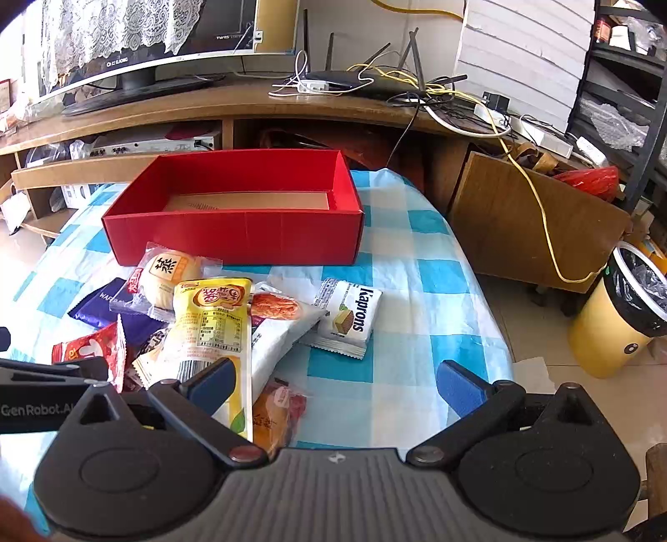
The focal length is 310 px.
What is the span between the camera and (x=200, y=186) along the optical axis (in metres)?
0.42

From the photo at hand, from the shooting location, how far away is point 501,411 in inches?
2.72

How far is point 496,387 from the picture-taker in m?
0.09

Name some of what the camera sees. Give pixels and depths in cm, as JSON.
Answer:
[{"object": "white wafer pack", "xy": [350, 317], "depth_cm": 26.7}]

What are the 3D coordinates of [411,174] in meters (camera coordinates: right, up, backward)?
(0.156, 0.240, -0.603)

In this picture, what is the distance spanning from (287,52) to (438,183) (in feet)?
1.38

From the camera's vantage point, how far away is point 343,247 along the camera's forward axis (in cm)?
32.1

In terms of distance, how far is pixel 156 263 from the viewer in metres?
0.25

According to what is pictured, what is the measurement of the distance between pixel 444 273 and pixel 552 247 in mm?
346

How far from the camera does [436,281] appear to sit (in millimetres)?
334

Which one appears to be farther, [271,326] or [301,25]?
[301,25]

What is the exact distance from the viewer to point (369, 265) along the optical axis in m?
0.34

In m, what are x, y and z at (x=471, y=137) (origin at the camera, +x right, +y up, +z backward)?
(0.220, 0.250, -0.431)

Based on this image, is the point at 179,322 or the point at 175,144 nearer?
the point at 179,322

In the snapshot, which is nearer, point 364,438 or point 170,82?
point 364,438

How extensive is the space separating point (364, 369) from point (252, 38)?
25.79 inches

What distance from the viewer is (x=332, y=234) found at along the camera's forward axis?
306mm

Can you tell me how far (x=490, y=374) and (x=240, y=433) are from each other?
0.716ft
